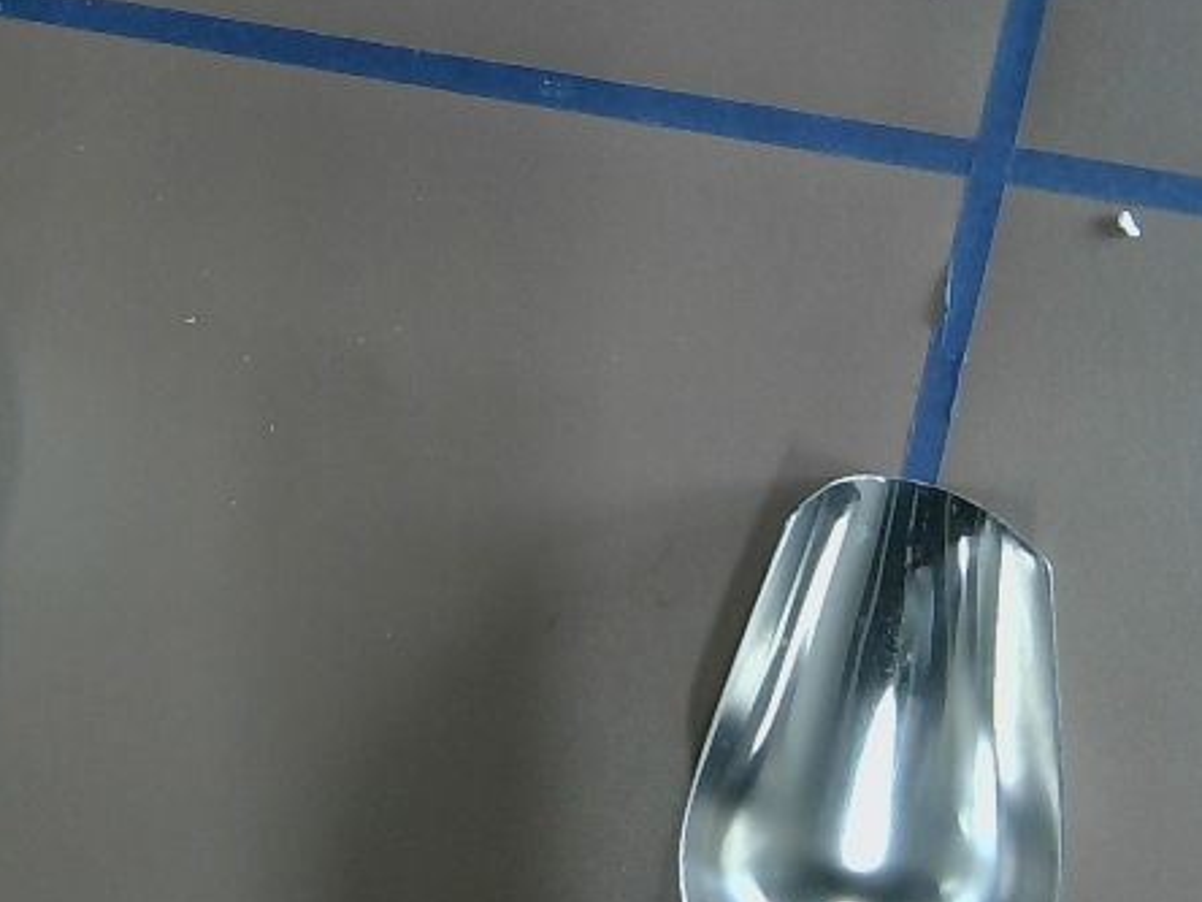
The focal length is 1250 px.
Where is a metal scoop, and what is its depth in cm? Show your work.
Pixel: (870, 830)
Edges: (694, 782), (1059, 782)
Span in the image = 1059 - 694 = 365 px
True span ≈ 9.7 cm
Depth = focal length × true span / span in the image = 1250 × 9.7 / 365 = 33.2 cm
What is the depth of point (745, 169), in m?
0.348
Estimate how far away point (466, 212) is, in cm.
35.8
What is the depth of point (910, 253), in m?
0.344
